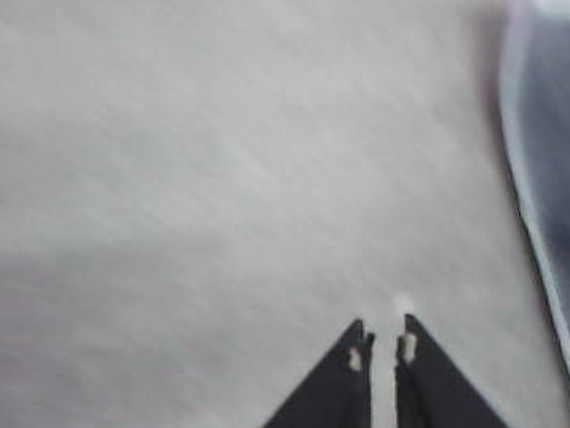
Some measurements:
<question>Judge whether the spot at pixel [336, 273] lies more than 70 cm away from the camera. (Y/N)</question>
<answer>N.</answer>
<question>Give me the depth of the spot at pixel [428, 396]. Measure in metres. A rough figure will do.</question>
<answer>0.10 m.</answer>
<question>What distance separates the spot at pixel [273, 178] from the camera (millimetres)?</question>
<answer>322 mm.</answer>
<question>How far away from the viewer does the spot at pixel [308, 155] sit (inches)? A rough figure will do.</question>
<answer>13 in.</answer>
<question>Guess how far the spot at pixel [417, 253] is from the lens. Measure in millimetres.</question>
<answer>312 mm.</answer>
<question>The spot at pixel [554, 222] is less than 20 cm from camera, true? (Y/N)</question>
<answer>N.</answer>
